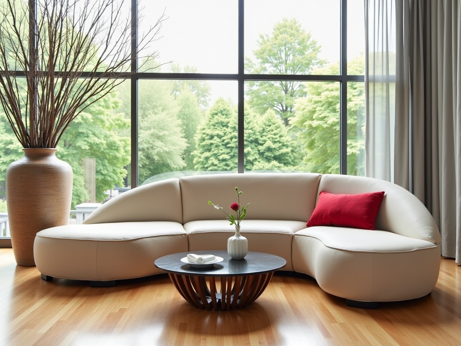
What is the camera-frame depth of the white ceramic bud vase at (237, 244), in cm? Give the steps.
Opposite edges: (237, 225), (237, 259)
Actual size across the view ≈ 22.1 cm
Apparent size = 259 − 225 = 34 px
Focal length ≈ 430 px
Distance = focal length × actual size ÷ apparent size = 430 × 22.1 ÷ 34 = 279.5 cm
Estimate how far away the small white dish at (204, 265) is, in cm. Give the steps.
Opposite edges: (180, 260), (223, 260)
Actual size across the view ≈ 26.2 cm
Apparent size = 223 − 180 = 43 px
Distance = focal length × actual size ÷ apparent size = 430 × 26.2 ÷ 43 = 262.0 cm
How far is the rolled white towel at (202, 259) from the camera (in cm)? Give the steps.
Opposite edges: (186, 257), (215, 258)
Actual size across the view ≈ 17.5 cm
Apparent size = √((215 − 186)² + (258 − 257)²) = 29 px
Distance = focal length × actual size ÷ apparent size = 430 × 17.5 ÷ 29 = 259.5 cm
